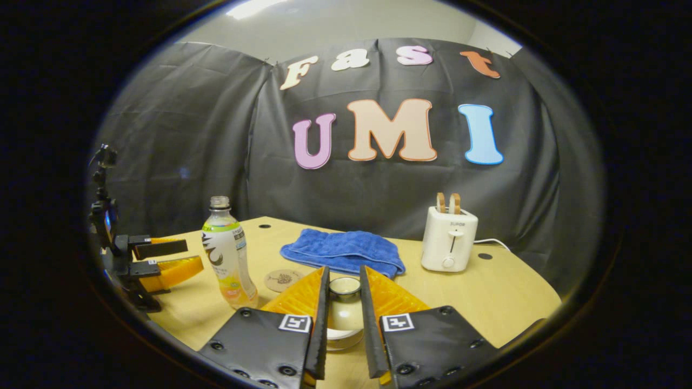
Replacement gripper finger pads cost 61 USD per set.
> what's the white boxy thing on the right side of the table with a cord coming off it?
It's a white toaster.
> What's the camera depth reading for the coaster at x=284, y=280?
The coaster at x=284, y=280 appears at a camera distance of 12.1 inches.
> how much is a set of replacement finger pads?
61 USD
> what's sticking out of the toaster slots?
Two slices of bread are sticking out of the top of the toaster.
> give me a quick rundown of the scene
A gripper with orange and black fingers is over a light wooden table holding a bottle, a blue cloth, a round coaster and a toaster with bread in it. Another gripper-like device is at the left. Behind the table is a black curtain with colorful letters reading "Fast UMI".
